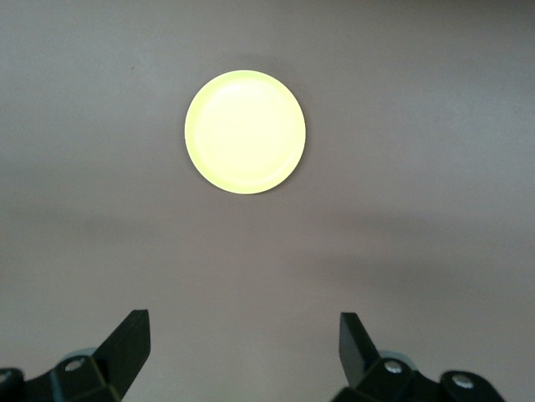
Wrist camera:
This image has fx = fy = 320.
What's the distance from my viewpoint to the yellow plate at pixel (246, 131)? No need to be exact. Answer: 51 cm.
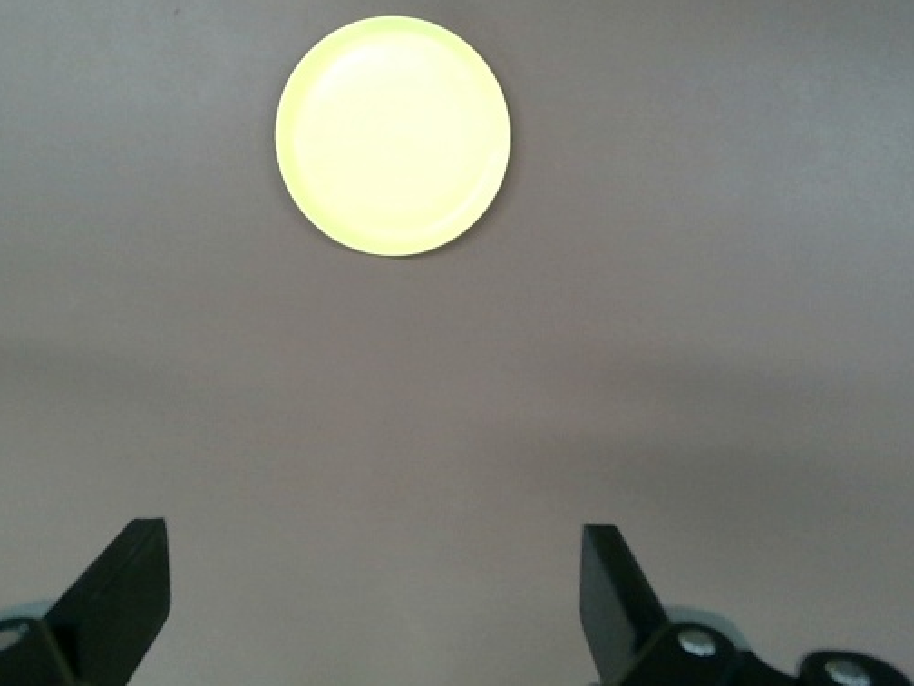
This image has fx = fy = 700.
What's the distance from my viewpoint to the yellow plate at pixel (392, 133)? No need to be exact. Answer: 57 cm.
